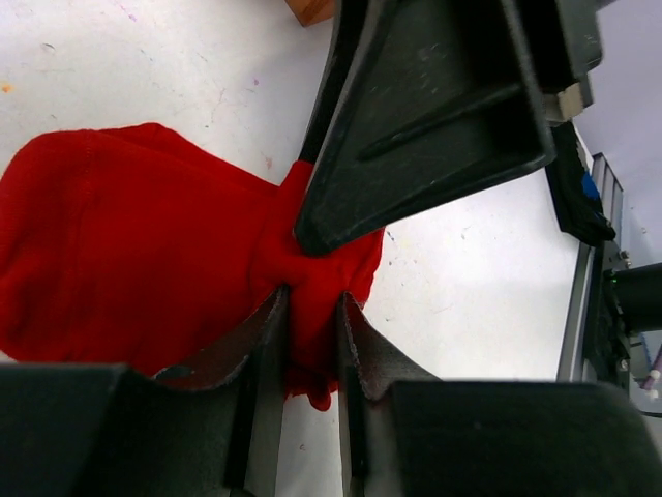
### What distance separates point 325,76 from the camera? (in millimeters)
~156 mm

### Quick one: point 291,109 or point 429,253, which is farther out from the camera?
point 429,253

### Please report the distance between the lens and point 86,274. (in millimeters)
~117 mm

### is point 363,344 nearer to camera compared to point 37,115
True or false?
true

### For this image, determine the depth of point 114,317. (in millimeters)
~120 mm

### How far is point 325,76 to point 114,317? (in millimeters)
~113 mm

